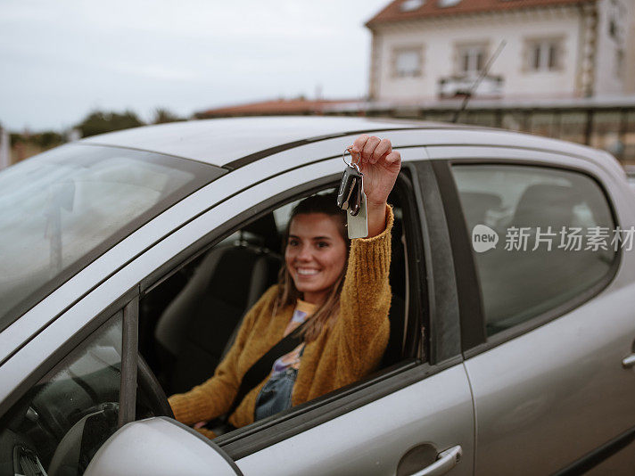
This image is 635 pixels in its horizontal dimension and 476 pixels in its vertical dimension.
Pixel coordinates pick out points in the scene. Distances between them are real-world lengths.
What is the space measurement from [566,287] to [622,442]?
18.7 inches

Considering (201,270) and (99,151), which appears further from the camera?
(201,270)

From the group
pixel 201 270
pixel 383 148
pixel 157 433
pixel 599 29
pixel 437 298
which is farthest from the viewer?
pixel 599 29

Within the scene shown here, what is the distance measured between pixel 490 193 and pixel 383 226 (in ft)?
3.08

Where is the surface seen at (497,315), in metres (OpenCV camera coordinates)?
(0.50, 0.22, 1.54)

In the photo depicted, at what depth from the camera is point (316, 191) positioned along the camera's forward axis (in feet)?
4.09

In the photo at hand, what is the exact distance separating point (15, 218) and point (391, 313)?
3.24 ft

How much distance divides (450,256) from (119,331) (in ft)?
2.66

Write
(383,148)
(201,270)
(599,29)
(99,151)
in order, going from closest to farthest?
(383,148) → (99,151) → (201,270) → (599,29)

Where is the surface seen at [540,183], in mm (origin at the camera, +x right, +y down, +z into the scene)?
(752, -185, 1868)

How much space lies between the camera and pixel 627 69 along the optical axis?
25459 mm

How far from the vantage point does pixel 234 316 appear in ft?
7.40

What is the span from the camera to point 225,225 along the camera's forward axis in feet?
3.58

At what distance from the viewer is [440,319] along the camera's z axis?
1351mm

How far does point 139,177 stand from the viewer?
1360 millimetres

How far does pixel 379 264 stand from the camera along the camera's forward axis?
125cm

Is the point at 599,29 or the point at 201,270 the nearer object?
the point at 201,270

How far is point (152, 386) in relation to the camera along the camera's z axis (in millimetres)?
1062

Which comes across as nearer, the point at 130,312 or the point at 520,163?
the point at 130,312

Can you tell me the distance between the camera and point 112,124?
724 inches

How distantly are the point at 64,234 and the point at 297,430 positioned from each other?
66cm

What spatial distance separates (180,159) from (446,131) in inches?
29.3

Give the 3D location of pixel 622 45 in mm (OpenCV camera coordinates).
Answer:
(13494, -8516, 24626)
